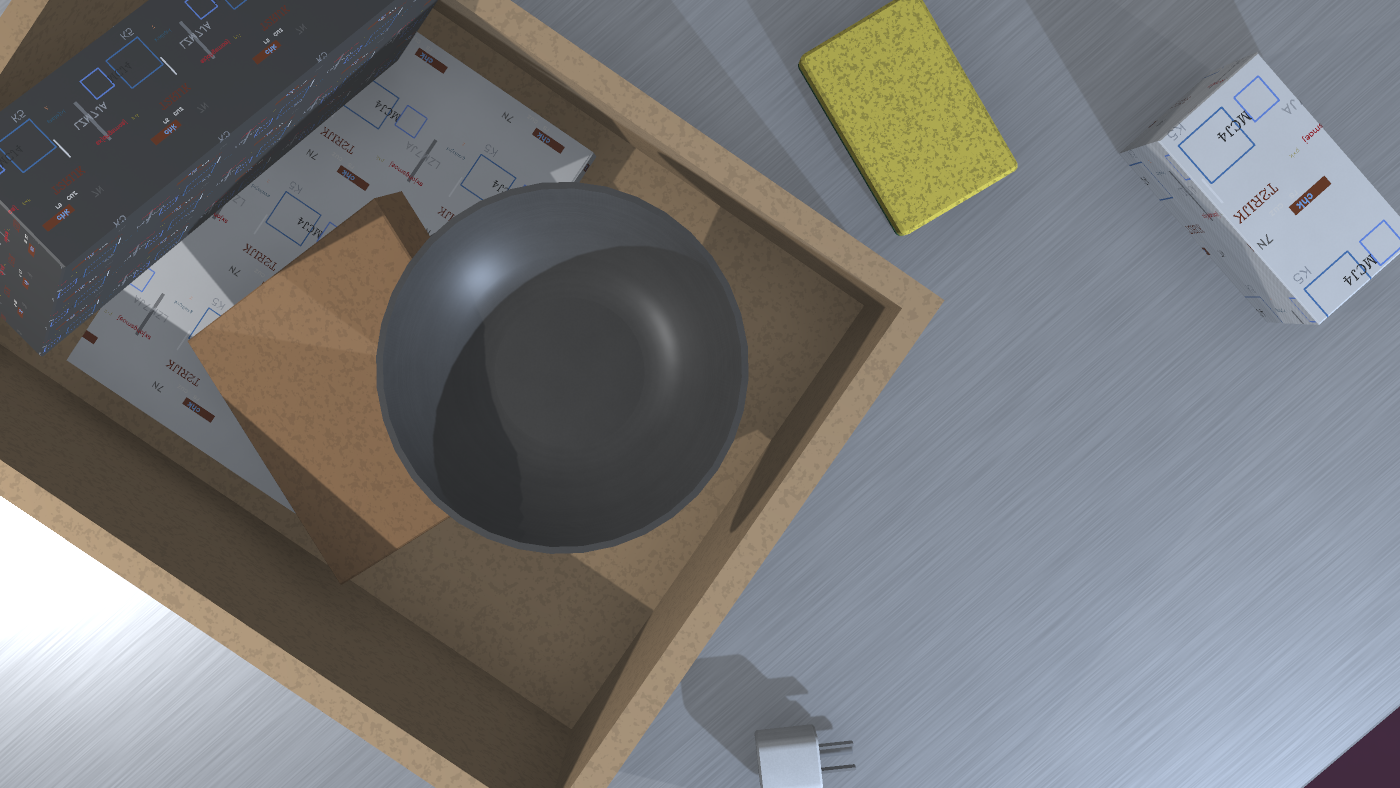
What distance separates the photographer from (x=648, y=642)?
84.1 cm

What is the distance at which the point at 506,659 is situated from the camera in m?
0.922

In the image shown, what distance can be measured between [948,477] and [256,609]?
1.194ft

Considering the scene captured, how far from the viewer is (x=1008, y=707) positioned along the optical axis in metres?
0.928

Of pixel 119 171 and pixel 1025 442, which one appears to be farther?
pixel 1025 442

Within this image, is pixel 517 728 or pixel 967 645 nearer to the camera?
pixel 517 728

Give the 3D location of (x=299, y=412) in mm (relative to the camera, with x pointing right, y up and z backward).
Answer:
(-196, -9, -847)

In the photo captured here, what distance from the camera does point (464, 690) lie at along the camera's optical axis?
0.867 metres

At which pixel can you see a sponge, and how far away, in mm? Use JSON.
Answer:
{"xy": [907, 114], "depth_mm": 882}

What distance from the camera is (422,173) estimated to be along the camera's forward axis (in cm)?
88.1

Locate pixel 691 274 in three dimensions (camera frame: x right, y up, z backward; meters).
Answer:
(-0.004, 0.054, -0.777)

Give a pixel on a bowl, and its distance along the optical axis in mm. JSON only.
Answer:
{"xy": [562, 367], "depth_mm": 801}

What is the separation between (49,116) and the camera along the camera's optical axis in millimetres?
644

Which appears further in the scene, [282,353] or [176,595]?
[282,353]

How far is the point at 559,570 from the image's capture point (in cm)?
91.9

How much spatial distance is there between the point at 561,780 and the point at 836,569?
19.8 cm

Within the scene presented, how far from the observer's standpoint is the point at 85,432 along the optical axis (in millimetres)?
863

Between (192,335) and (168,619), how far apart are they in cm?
15.7

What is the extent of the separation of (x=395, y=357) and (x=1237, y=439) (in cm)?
44.8
